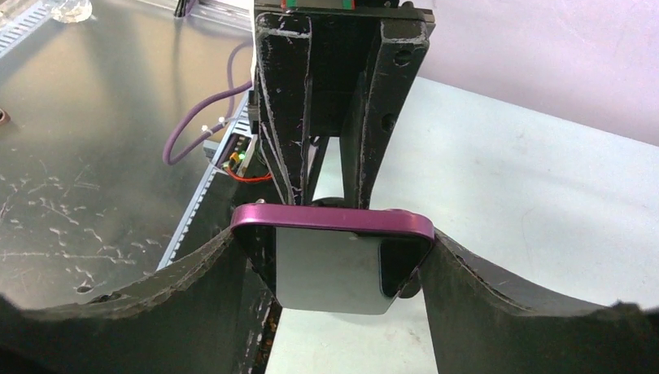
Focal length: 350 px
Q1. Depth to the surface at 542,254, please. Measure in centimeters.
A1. Its depth is about 47.8 centimeters.

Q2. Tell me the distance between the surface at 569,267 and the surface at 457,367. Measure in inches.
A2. Looks like 18.8 inches.

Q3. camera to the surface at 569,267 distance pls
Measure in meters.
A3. It's roughly 0.474 meters from the lens.

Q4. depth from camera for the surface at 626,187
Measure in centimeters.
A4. Roughly 58.3 centimeters from the viewpoint.

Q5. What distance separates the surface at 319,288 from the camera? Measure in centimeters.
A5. Estimated at 15.4 centimeters.

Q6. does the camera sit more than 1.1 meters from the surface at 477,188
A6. no

